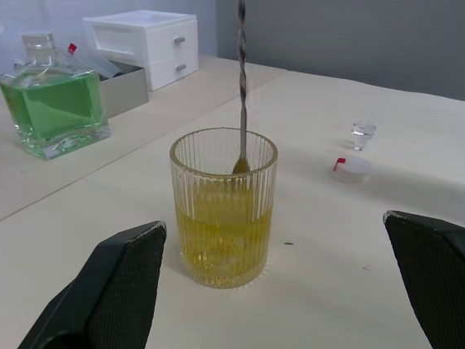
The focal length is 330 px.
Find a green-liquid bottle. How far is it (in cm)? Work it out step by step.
Position in the image: (53, 106)
Edge pixels: (9, 108), (96, 73)
Size in pixels = √((96 - 9)² + (108 - 73)²) = 94 px
True size ≈ 10.6 cm
Depth = focal length × true size / size in pixels = 330 × 10.6 / 94 = 37.2 cm
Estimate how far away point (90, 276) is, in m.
0.066
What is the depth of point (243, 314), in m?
0.219
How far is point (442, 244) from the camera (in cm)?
7.3
